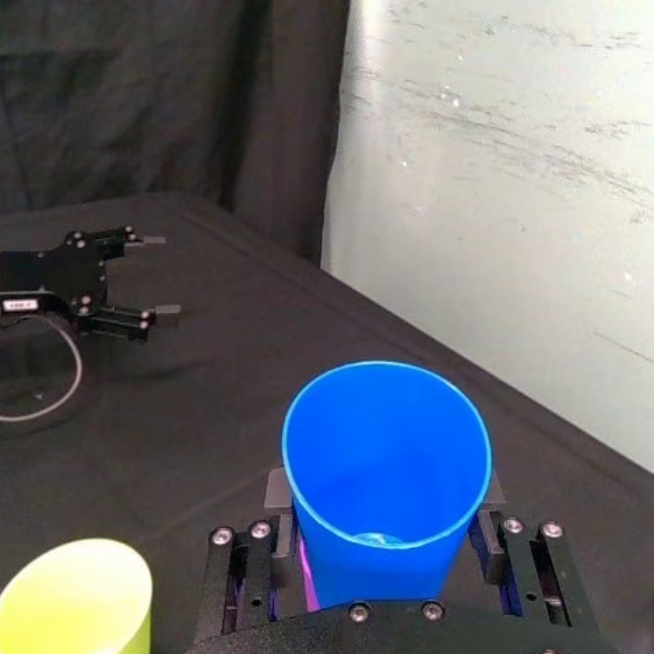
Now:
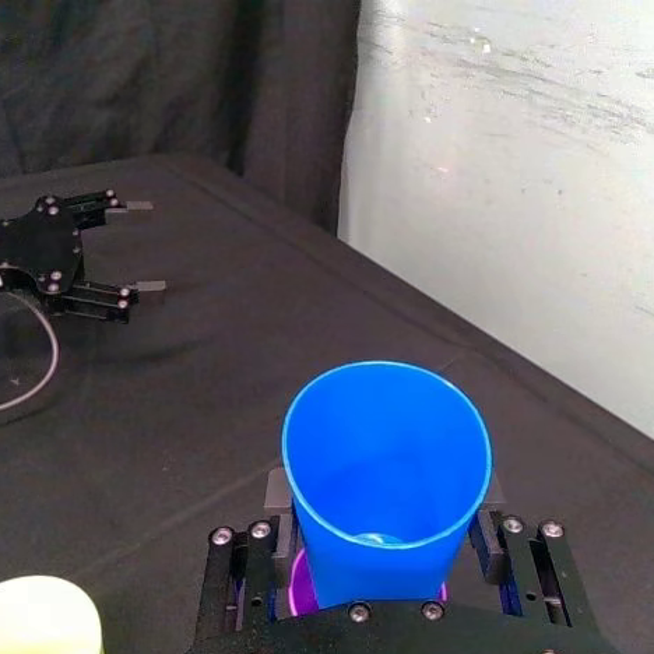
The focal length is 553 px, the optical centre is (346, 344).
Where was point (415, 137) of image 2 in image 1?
[393, 179]
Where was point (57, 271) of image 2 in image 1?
[87, 296]
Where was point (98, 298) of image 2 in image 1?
[122, 319]
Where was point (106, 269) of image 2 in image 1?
[114, 297]
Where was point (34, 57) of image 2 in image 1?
[46, 106]
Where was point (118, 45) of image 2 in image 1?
[122, 95]
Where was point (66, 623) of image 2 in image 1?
[115, 581]
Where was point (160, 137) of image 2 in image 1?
[157, 177]
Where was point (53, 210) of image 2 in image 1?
[81, 243]
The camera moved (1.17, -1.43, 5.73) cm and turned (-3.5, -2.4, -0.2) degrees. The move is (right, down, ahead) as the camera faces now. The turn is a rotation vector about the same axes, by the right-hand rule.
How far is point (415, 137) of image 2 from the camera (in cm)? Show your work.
Same point in image 1: (393, 179)
Lens distortion: small
Without the rotation = (393, 179) rotated by (3.5, 2.4, 0.2) degrees = (418, 141)
Disparity in y = 141 - 137 = 4 px, too small to triangulate
Estimated depth ≈ 85.5 cm
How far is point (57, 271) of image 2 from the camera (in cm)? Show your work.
Same point in image 1: (87, 296)
Lens distortion: small
Without the rotation = (87, 296) rotated by (3.5, 2.4, 0.2) degrees = (113, 262)
Disparity in x = 113 - 57 = 56 px
Pixels from centre = 113 - 346 = -233 px
Depth = (focal length * move right - pixels from centre * move ahead) / disparity = (553 * 1.17 - (-233) * 5.73) / 56 = (647.01 - (-1335.09)) / 56 = 1982.1 / 56 = 35.4 cm
